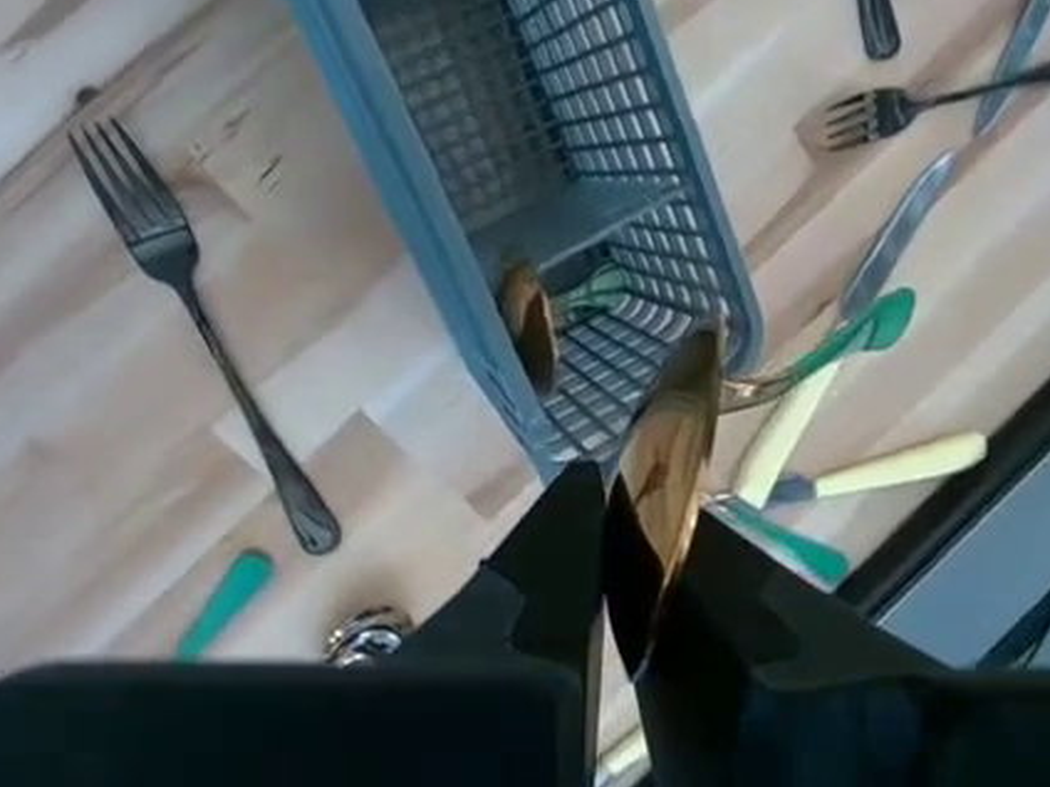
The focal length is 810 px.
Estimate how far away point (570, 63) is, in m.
0.305
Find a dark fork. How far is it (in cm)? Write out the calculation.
Position in the image: (147, 214)
Endpoints: (94, 126), (338, 543)
Size in the image = √((338 - 94)² + (543 - 126)²) = 483 px
Actual size ≈ 20.6 cm
Distance from the camera = focal length · actual size / size in the image = 810 · 20.6 / 483 = 34.5 cm
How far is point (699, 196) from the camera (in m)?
0.257
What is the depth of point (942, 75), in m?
0.413
